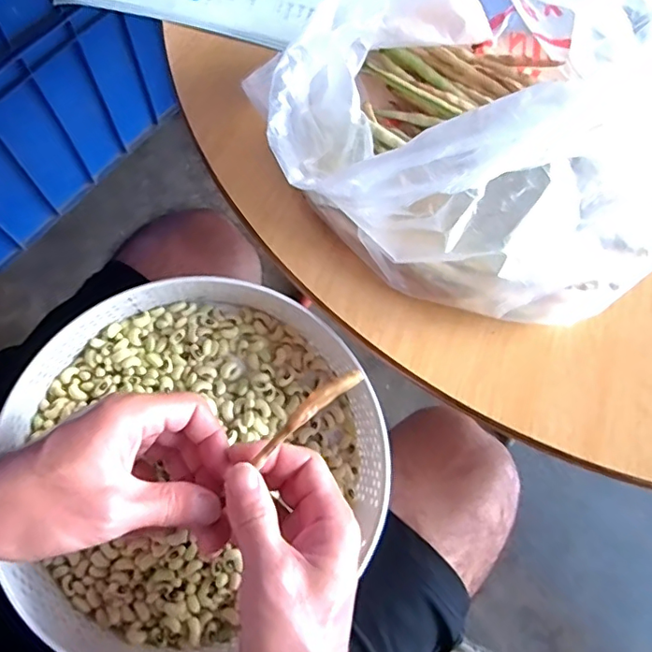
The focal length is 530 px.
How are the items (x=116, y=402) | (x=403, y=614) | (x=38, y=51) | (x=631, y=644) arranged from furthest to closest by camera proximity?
(x=631, y=644), (x=38, y=51), (x=403, y=614), (x=116, y=402)

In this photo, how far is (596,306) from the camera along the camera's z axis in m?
0.34

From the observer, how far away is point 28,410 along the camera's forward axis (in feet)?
1.11

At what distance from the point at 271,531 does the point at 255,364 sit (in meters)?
0.14

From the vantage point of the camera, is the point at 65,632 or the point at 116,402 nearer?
the point at 116,402

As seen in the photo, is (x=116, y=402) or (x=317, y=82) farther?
(x=317, y=82)

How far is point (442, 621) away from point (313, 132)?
0.35 metres

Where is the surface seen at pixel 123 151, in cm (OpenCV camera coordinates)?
(-38.1, -33.0, 96.1)

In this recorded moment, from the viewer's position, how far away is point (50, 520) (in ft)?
0.82

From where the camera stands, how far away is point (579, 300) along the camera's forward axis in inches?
13.38

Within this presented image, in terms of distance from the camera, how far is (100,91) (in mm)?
823

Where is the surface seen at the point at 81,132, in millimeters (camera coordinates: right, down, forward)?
(-405, -322, 841)

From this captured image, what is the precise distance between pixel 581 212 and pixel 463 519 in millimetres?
226

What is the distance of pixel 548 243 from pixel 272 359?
203 millimetres

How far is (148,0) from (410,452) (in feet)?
1.44

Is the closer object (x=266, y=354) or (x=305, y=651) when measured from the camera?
(x=305, y=651)

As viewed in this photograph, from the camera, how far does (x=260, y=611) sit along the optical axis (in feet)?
0.82

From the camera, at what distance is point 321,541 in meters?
0.28

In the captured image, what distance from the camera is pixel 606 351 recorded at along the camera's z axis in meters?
0.36

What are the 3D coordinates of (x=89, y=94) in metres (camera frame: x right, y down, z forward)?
(-0.380, -0.371, 0.809)

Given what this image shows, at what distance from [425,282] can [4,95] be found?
2.125ft

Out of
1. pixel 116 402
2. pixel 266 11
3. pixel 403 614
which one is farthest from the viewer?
pixel 266 11

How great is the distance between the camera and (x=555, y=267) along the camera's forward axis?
1.039 feet
